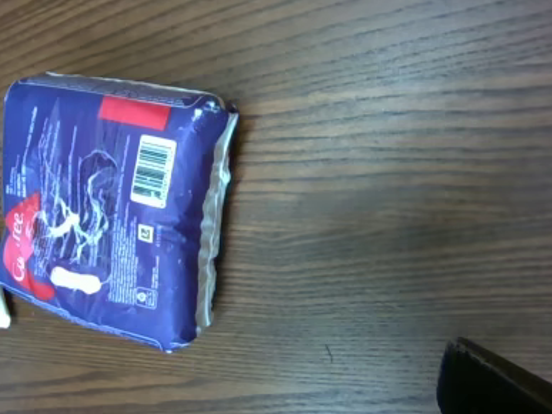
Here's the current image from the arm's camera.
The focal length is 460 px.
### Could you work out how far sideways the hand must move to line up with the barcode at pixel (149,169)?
0.032 meters left

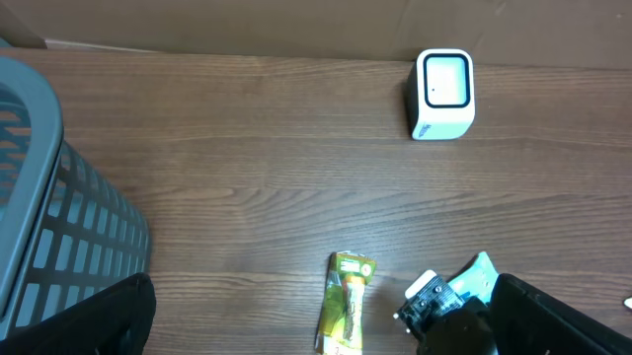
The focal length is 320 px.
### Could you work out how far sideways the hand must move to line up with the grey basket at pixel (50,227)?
0.191 meters left

